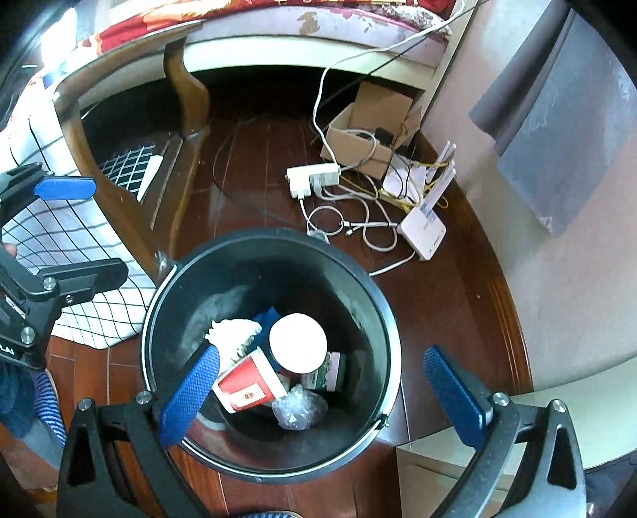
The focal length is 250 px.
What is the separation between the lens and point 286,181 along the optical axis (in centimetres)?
62.0

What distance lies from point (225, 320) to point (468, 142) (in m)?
0.776

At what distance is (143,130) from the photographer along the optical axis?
506 mm

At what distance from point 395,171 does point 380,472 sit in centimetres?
75.2

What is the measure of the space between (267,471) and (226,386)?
0.468ft

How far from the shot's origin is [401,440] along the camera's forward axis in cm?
37.6

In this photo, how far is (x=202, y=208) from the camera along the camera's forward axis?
0.543 metres

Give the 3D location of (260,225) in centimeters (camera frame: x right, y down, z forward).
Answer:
(-13.9, -11.3, 54.2)

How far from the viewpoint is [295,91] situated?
92.1 centimetres

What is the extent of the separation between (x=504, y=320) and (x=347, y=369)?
476 mm

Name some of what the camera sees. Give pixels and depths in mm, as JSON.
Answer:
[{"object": "red paper cup", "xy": [247, 389], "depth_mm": 267}, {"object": "round black plastic bin", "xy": [374, 303], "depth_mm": 231}, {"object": "blue paper cup", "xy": [297, 344], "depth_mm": 290}]

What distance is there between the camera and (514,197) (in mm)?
442

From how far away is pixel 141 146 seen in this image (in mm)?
504

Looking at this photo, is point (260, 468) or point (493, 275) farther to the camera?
point (493, 275)

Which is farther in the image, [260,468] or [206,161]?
[206,161]

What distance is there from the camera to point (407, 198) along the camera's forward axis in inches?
24.35

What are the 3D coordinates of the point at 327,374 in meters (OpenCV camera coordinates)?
(0.009, 0.127, 0.295)

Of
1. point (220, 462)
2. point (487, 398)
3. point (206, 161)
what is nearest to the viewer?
point (487, 398)
